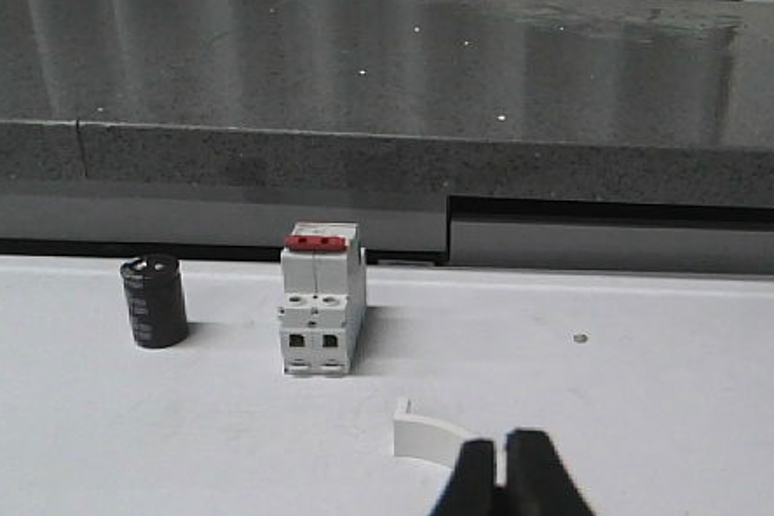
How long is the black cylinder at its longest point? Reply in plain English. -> The longest side of the black cylinder is approximately 52 mm.
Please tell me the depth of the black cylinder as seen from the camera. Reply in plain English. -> The black cylinder sits 471 mm from the camera.
